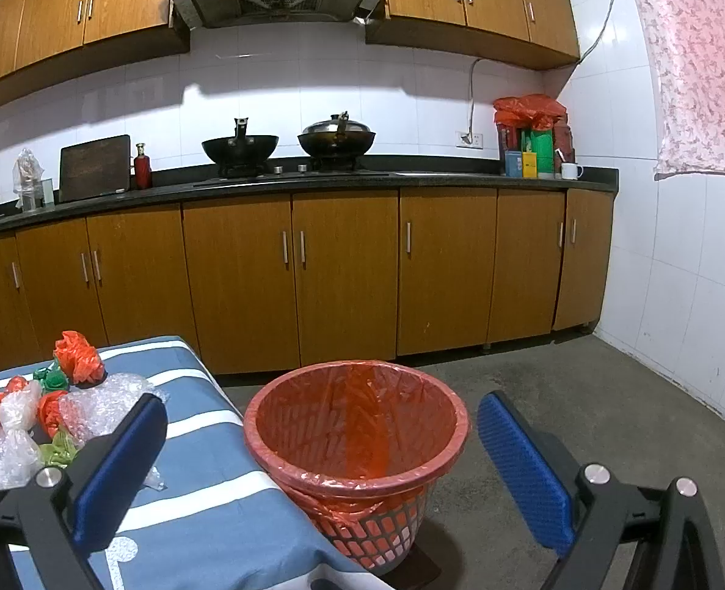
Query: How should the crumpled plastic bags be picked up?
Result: Pinch a bunched part of one bag and lift it slowly so the others don't come along with it.
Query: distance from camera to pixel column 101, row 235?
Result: 1075 millimeters
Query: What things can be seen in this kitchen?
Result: There are wooden cabinets, a dark countertop, two pans on a stove, a dark board, a red bottle, a lined waste basket, a pink curtain, and crumpled plastic bags on a blue and white striped cloth.
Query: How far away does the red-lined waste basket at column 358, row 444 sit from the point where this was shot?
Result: 594 millimeters
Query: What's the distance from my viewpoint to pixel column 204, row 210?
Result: 1148 millimeters
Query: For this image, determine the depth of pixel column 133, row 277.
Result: 1148 millimeters
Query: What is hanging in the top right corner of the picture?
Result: A pink patterned curtain
